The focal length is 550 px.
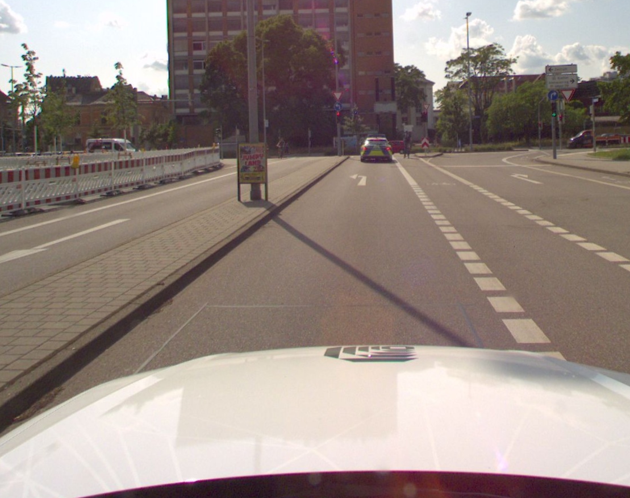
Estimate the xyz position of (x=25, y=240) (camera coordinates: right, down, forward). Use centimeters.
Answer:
(-470, -21, 964)

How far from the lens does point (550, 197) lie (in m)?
13.1

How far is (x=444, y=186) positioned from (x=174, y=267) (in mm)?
11499

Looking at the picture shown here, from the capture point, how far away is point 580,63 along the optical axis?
27.8m

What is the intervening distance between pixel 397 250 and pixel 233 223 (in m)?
3.10

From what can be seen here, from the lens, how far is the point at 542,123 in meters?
58.7

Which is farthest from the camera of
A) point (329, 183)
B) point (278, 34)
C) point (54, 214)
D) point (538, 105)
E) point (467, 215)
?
point (278, 34)

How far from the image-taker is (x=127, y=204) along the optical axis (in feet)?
47.7

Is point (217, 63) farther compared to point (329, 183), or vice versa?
point (217, 63)

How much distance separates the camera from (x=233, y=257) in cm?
739

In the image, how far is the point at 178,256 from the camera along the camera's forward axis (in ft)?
22.7

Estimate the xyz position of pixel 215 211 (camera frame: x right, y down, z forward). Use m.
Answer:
(-1.89, -0.76, 10.93)

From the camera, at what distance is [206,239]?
26.1 ft

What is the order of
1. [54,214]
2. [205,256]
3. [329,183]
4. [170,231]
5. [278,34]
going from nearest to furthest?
[205,256] → [170,231] → [54,214] → [329,183] → [278,34]

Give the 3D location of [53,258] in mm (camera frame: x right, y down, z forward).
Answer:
(-3402, 72, 7753)

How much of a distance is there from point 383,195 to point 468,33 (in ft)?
128

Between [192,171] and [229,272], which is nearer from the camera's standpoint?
[229,272]

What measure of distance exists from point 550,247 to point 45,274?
6.36 meters

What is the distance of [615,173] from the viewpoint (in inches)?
777

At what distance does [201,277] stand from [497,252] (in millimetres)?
3757

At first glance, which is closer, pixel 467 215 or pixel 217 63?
pixel 467 215

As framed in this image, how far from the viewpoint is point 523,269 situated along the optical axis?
20.7ft

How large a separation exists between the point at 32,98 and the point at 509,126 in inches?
2413
